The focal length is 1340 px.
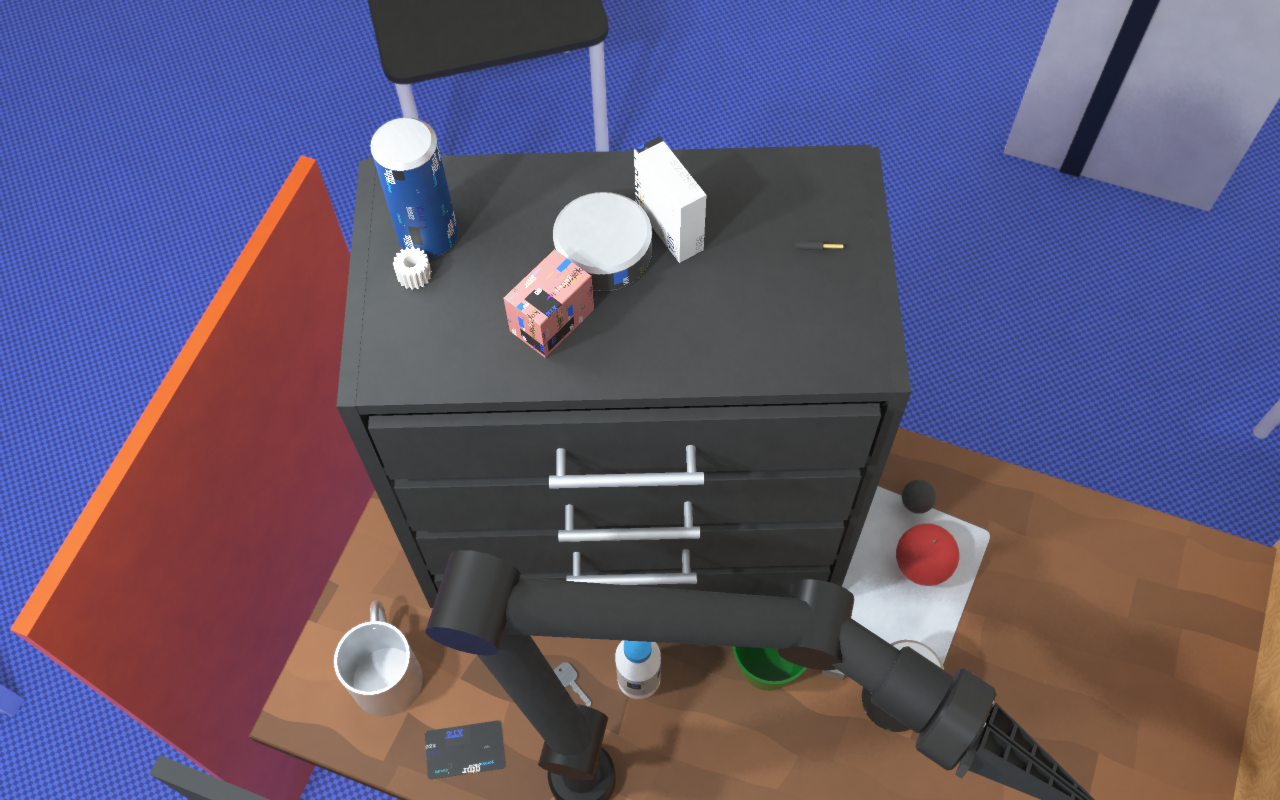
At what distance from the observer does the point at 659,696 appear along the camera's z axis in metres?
1.518

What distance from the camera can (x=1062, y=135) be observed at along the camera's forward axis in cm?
287.1

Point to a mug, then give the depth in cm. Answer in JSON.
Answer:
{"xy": [378, 666], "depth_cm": 153.4}

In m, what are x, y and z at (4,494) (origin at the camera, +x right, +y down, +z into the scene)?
(-1.247, 0.185, 2.637)

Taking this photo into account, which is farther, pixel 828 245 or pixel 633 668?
pixel 633 668

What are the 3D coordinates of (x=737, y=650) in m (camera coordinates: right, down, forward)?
(0.108, 0.277, 1.485)

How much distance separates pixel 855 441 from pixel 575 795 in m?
0.536

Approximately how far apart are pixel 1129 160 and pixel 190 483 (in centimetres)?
210.7

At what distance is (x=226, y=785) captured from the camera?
1.310 m

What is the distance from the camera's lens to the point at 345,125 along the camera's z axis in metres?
3.049

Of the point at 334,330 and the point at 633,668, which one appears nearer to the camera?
the point at 633,668

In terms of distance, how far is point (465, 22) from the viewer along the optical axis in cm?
257.8

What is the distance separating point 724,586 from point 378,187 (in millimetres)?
586

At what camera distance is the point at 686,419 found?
3.684ft

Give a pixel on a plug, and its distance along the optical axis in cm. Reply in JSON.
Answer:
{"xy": [817, 245], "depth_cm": 117.2}

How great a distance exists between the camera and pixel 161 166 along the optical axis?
300.2 centimetres

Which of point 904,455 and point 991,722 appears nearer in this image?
point 991,722

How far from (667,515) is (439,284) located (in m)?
0.323

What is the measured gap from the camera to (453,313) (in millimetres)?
1153
